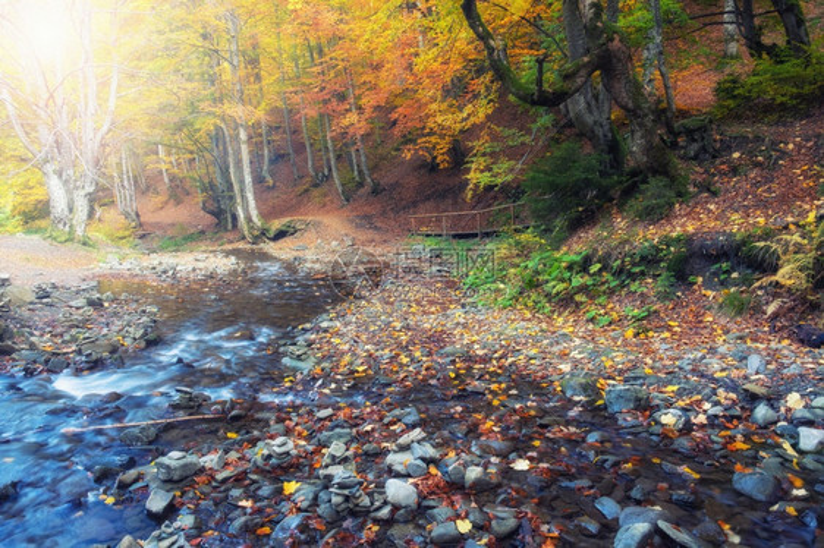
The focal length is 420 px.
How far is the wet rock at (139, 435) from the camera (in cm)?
448.4
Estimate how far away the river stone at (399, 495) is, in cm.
316.4
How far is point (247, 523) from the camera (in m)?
3.064
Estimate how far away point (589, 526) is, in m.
2.764
